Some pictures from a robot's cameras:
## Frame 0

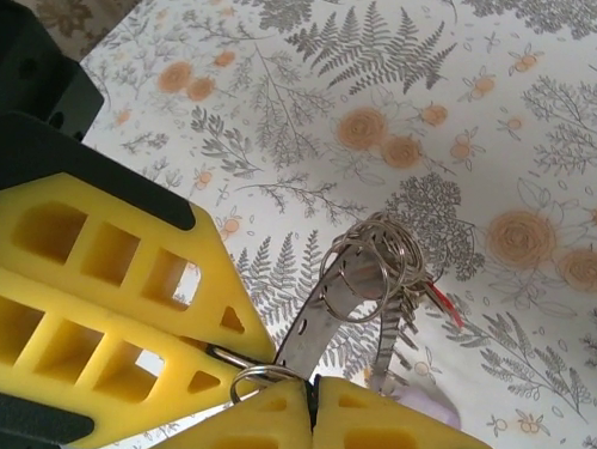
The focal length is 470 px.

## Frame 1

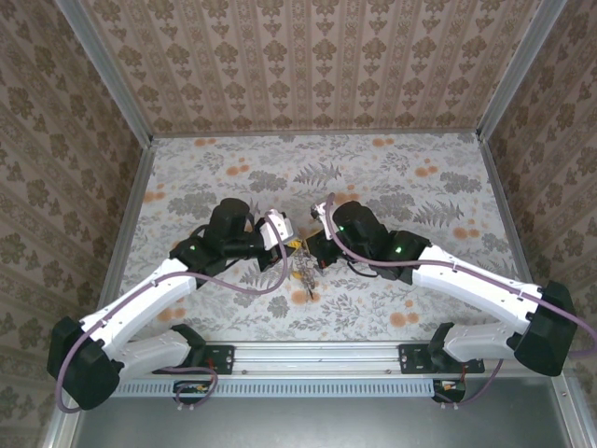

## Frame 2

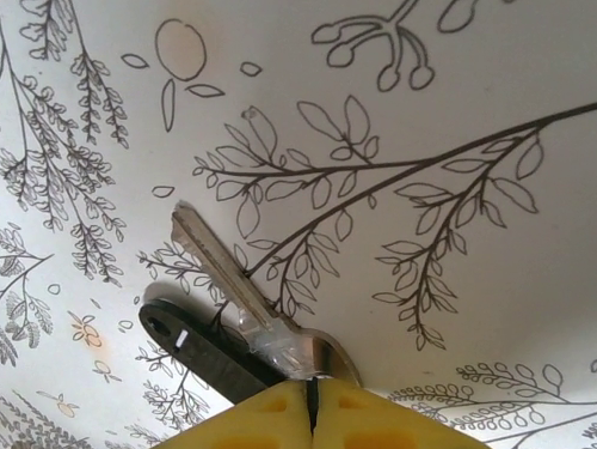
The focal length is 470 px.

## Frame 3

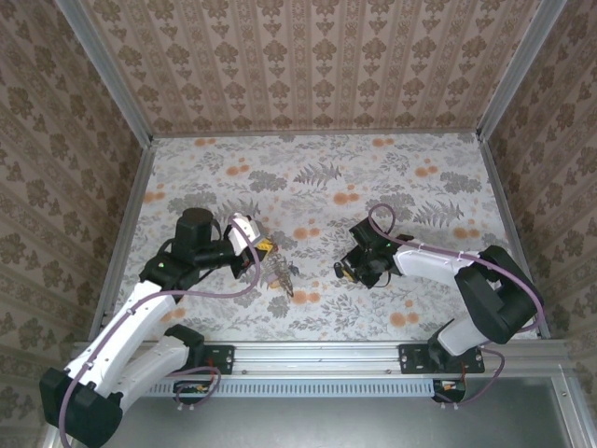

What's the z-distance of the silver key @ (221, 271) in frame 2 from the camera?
90 mm
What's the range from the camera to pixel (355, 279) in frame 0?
128 mm
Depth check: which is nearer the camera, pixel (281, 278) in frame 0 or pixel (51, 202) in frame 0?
Pixel (51, 202) in frame 0
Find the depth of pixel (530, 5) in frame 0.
369 mm
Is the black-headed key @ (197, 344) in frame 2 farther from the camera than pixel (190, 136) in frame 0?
Nope
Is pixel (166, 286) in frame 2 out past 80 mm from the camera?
Yep
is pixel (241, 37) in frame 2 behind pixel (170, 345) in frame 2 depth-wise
Nope
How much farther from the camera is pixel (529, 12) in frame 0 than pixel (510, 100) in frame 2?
312 mm
